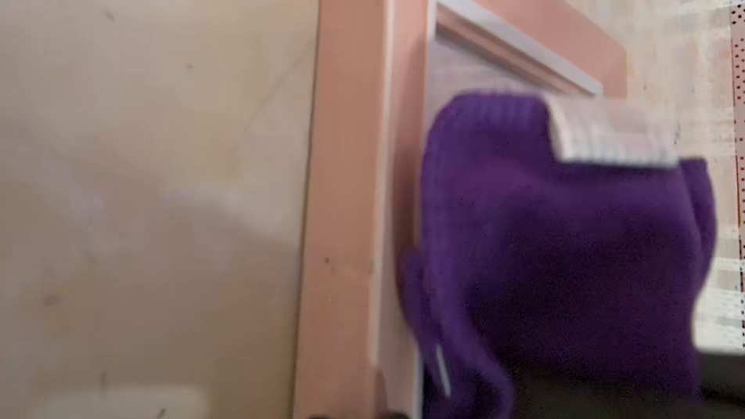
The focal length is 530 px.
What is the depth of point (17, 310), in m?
0.071
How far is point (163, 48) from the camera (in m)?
0.087
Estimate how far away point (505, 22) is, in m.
0.139
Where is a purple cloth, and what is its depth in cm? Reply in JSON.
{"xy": [556, 272], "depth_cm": 10.3}
